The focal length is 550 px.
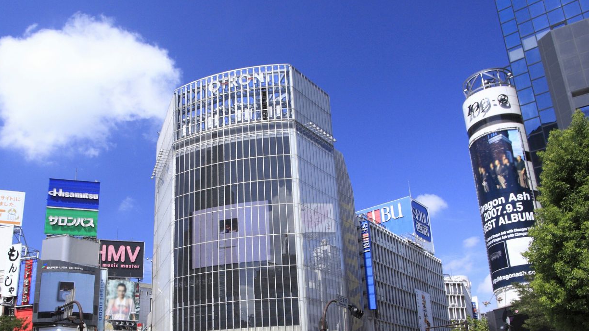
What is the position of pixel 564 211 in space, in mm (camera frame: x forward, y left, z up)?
(20567, -9569, -1615)

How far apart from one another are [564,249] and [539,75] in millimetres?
35852

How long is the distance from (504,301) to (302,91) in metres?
31.0

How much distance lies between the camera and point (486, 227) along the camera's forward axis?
4976cm

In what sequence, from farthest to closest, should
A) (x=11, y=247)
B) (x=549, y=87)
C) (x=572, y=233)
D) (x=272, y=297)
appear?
(x=11, y=247) → (x=272, y=297) → (x=549, y=87) → (x=572, y=233)

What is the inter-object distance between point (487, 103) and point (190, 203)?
1286 inches

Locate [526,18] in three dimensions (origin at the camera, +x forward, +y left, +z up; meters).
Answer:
(54.12, -22.08, 14.21)

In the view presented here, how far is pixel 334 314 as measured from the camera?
60957mm

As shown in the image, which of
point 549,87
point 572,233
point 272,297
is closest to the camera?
point 572,233

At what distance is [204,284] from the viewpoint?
5799 cm

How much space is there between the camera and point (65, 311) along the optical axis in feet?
213

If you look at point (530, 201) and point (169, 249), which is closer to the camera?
point (530, 201)

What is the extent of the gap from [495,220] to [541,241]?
28931 millimetres

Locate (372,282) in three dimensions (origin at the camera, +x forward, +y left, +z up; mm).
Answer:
(75938, -10357, -15705)

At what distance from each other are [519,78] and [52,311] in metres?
57.7

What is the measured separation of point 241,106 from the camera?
6216 centimetres

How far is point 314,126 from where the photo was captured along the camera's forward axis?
65038 millimetres

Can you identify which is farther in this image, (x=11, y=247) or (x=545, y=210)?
(x=11, y=247)

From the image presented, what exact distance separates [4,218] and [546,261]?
7552cm

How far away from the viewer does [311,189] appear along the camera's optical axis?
2433 inches

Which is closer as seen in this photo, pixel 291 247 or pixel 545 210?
pixel 545 210

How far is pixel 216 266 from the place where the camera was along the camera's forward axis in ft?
190

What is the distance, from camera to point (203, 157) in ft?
203
